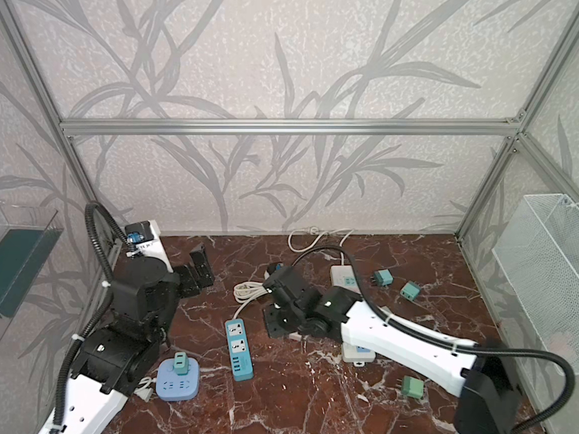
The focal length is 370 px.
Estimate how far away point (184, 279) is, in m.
0.600
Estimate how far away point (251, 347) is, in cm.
98.4
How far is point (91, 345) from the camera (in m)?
0.470
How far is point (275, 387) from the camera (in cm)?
91.1
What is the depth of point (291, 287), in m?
0.623
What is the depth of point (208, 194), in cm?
117.3
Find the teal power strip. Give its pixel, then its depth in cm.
(243, 371), 91.1 cm
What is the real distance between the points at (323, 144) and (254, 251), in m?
0.394
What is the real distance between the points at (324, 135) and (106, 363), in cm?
82.3
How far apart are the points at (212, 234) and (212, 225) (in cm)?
3.4
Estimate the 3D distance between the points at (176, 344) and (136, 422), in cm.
21.0
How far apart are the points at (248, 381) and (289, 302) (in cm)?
37.1
